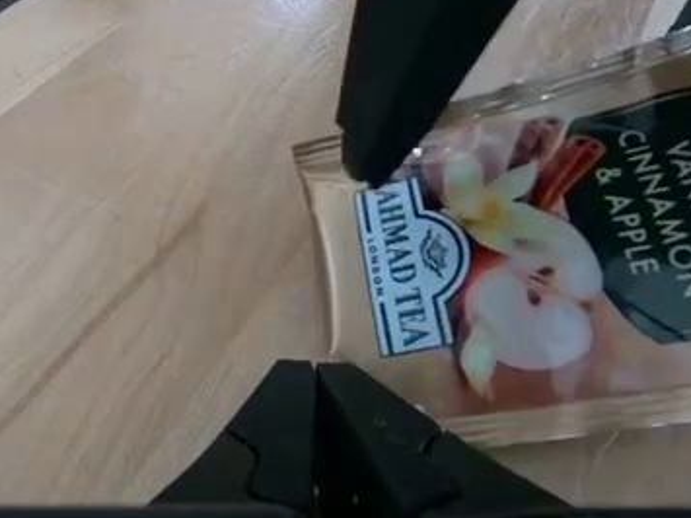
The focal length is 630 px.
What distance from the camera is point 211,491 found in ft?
0.195

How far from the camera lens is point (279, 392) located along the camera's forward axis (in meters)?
0.089

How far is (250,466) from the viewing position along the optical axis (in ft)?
0.215

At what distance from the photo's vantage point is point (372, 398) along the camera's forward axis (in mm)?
88

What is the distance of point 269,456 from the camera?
0.068m
